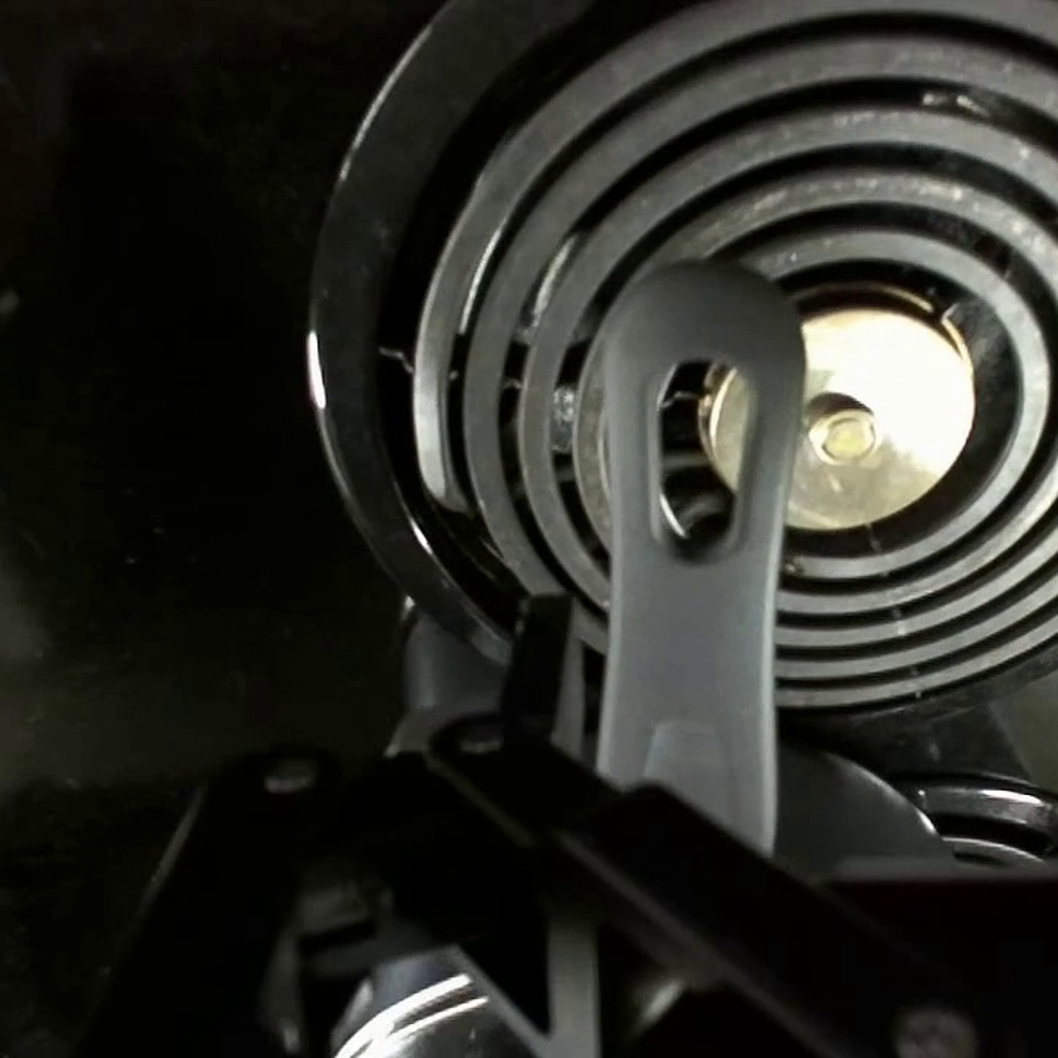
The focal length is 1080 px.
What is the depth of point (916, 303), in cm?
23.5
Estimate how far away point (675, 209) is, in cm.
21.3
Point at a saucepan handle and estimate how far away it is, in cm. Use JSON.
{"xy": [692, 632], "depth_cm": 17.7}
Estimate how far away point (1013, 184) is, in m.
0.217
